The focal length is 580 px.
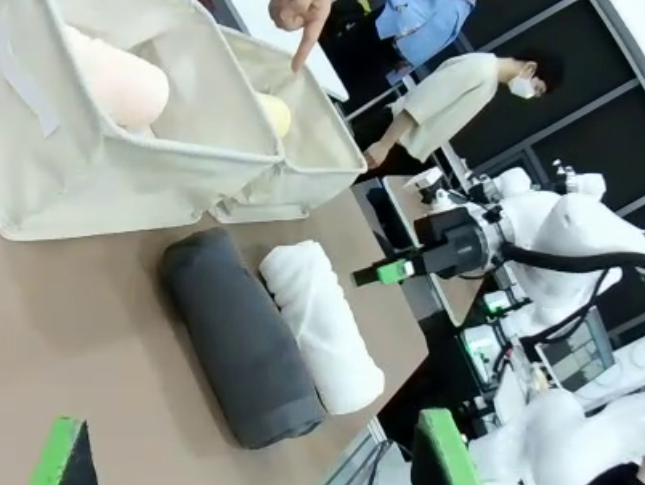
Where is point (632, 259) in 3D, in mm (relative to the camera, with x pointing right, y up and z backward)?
(399, -17, -673)

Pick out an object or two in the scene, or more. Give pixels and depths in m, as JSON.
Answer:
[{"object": "grey towel", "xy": [239, 338], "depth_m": 0.500}]

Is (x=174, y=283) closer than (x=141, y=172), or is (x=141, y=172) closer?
(x=141, y=172)

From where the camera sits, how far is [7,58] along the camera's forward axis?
0.38m

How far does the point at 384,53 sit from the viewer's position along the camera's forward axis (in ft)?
9.35

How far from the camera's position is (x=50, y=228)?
1.392 feet

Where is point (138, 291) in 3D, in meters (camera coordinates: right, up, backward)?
(-0.164, -0.044, -0.502)

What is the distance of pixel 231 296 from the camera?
507mm

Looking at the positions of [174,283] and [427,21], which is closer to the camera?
[174,283]

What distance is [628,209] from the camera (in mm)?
3844

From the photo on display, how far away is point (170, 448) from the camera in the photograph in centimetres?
44.2

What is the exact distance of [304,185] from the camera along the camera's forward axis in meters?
0.73

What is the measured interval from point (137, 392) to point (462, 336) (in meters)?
1.72

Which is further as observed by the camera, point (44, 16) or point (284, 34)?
point (284, 34)

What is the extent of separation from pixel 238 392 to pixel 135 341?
101mm

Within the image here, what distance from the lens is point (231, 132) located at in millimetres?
613

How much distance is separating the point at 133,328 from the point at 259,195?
10.02 inches

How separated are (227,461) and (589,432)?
0.63 metres
